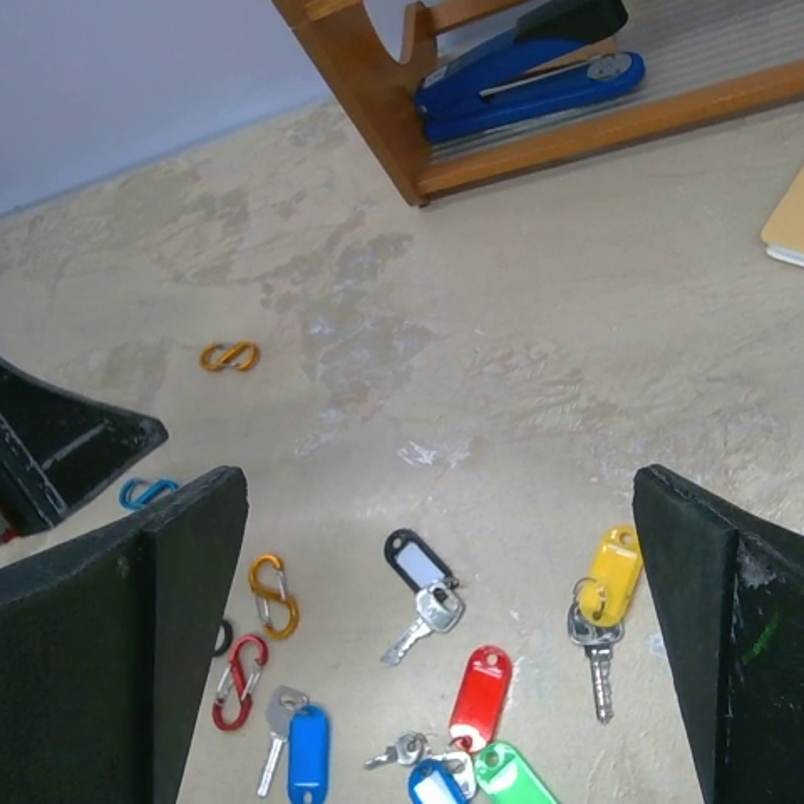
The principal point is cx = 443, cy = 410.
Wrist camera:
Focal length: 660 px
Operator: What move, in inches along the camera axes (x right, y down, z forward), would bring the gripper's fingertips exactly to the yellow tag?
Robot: (3.0, 2.8, 6.3)
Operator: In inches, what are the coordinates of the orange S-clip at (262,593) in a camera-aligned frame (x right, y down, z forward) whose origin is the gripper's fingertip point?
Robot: (-4.1, 3.6, 9.2)
